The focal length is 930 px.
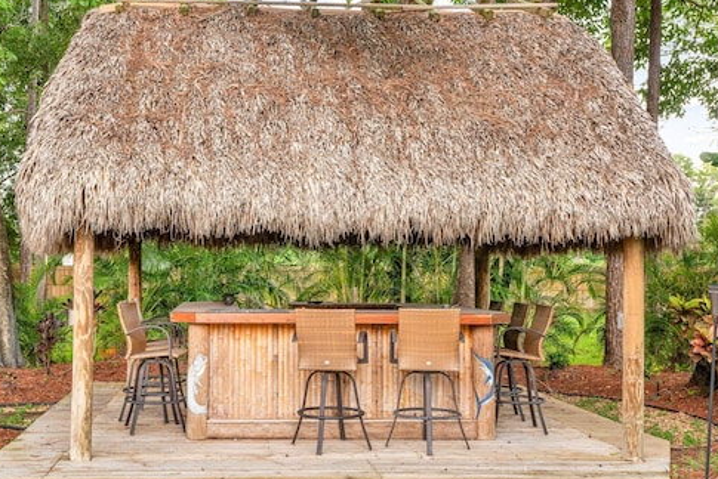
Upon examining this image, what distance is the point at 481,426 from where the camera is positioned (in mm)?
7316

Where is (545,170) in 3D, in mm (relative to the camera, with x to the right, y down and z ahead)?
(1396, -515, 6977)

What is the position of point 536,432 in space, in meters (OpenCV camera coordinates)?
(1.48, 1.61, 7.71)

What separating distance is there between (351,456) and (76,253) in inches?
96.3

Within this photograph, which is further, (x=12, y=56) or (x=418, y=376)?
(x=12, y=56)

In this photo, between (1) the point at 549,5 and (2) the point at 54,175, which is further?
(1) the point at 549,5

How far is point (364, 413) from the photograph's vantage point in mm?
7223

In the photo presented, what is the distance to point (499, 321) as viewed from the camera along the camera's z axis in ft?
23.8

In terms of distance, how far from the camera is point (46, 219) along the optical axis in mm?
6269

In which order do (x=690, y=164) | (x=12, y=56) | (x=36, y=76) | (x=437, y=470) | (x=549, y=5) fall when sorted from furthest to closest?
(x=690, y=164) → (x=36, y=76) → (x=12, y=56) → (x=549, y=5) → (x=437, y=470)

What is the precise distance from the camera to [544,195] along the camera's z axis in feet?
22.4

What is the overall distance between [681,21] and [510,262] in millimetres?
10750

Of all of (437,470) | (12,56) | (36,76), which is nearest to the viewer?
(437,470)

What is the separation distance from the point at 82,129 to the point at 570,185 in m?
3.57

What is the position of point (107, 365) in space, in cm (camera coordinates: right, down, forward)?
(-354, 178, 1304)

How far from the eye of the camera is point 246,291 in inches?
517

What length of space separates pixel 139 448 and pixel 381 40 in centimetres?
393

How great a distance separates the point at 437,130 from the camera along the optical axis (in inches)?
285

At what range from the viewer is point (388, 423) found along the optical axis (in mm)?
7346

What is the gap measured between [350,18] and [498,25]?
1311 mm

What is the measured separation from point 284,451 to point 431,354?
1.30 m

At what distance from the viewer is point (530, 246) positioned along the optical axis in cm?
997

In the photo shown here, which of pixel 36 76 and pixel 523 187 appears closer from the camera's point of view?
pixel 523 187
